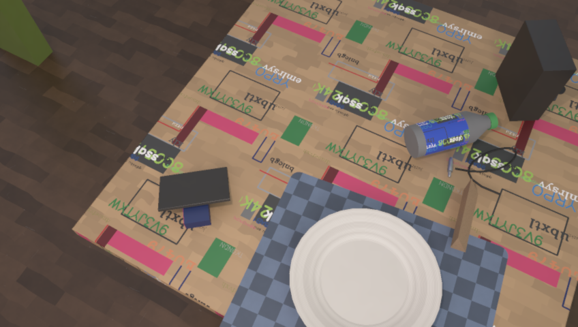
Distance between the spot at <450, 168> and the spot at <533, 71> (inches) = 8.4
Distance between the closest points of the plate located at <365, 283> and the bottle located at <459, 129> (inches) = 4.8
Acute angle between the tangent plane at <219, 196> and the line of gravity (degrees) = 70
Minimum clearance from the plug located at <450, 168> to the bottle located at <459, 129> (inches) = 0.6
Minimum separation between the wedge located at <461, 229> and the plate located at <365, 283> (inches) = 1.5
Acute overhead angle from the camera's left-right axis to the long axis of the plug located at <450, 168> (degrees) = 76
